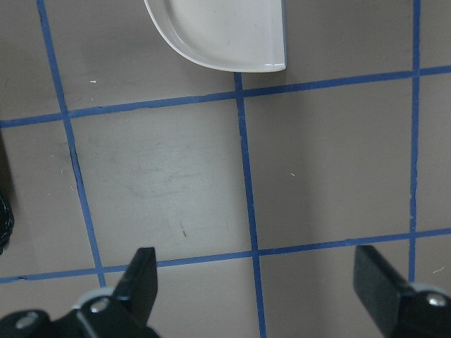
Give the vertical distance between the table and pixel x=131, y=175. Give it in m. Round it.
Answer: Around 0.00 m
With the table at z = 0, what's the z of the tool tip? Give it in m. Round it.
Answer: Around 0.31 m
